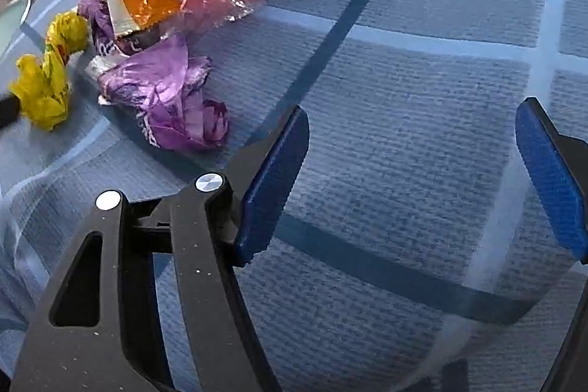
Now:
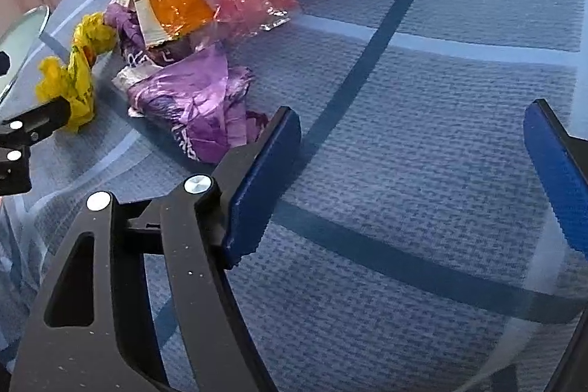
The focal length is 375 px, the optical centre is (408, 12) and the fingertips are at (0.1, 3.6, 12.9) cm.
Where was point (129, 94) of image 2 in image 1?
[99, 82]
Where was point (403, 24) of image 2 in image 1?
[363, 16]
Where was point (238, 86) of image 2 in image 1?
[197, 75]
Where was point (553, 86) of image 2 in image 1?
[505, 81]
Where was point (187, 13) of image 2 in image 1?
[155, 3]
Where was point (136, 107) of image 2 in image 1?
[105, 95]
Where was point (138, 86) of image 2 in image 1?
[107, 74]
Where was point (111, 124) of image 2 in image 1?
[83, 113]
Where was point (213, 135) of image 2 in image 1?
[171, 122]
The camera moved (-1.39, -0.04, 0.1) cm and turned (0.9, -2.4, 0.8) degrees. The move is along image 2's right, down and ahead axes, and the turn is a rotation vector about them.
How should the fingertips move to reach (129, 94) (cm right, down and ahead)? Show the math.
Same point in image 1: (99, 82)
Lens distortion: too large to triangulate
Depth by eye ≈ 15.6 cm
Right of the camera ≈ -15.0 cm
Down from the camera ≈ 4.4 cm
From the fingertips = (right, down, depth) - fingertips = (-15.0, 4.4, 15.6) - (0.1, 3.6, 12.9) = (-15.1, 0.8, 2.7) cm
Between the fingers? no
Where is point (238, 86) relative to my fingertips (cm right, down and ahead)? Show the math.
Same point in image 1: (197, 75)
Lens distortion: too large to triangulate
Depth by eye ≈ 14.9 cm
Right of the camera ≈ -7.4 cm
Down from the camera ≈ 3.2 cm
From the fingertips = (right, down, depth) - fingertips = (-7.4, 3.2, 14.9) - (0.1, 3.6, 12.9) = (-7.5, -0.4, 2.0) cm
Between the fingers? no
